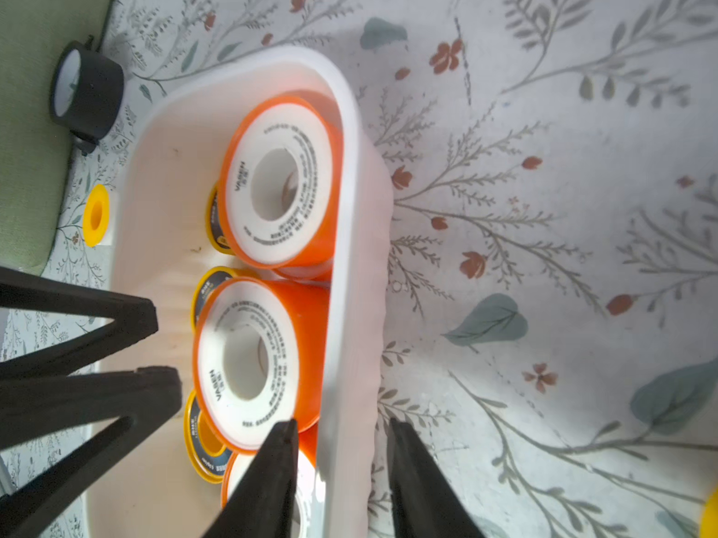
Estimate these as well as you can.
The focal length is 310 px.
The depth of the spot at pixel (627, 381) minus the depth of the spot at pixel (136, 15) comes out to -219 mm.
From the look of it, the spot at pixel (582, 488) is 121 mm from the camera.
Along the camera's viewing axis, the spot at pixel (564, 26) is 137 mm out.
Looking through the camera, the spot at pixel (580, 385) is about 124 mm away.
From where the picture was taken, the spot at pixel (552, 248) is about 132 mm away.
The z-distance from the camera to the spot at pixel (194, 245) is 207 mm.
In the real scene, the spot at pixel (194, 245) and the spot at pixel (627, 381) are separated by 235 mm, point to point.
